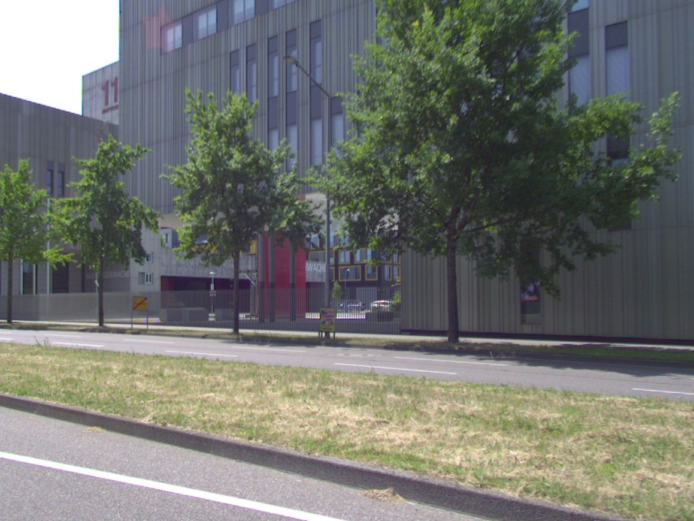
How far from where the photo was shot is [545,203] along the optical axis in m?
17.5

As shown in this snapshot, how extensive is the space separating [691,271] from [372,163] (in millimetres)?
12102

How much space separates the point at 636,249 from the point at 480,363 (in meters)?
11.8

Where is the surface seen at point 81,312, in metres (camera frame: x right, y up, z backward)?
(-20.00, -3.78, -42.63)

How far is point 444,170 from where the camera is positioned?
17.2 meters

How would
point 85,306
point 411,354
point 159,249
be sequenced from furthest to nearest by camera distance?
point 159,249, point 85,306, point 411,354

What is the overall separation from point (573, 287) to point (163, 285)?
60.2 m

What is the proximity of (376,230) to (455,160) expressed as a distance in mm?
5221

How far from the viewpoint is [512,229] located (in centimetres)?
2300

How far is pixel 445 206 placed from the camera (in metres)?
20.4

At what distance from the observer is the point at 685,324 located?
2334 centimetres

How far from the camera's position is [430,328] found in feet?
92.7

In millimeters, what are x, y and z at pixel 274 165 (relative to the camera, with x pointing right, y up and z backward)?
(-3272, 4135, -26619)

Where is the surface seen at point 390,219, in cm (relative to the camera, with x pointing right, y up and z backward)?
(157, 152, -2335)

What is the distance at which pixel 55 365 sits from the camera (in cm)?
1063

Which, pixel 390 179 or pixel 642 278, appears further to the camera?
pixel 642 278

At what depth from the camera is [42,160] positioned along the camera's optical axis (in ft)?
191

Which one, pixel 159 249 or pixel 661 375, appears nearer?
pixel 661 375

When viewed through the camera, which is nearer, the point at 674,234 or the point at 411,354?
the point at 411,354

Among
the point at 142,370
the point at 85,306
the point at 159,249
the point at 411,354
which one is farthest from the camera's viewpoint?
the point at 159,249

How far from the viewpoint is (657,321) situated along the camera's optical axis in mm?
23775

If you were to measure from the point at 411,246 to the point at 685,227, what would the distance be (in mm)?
9539

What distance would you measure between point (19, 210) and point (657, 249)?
33.5 m
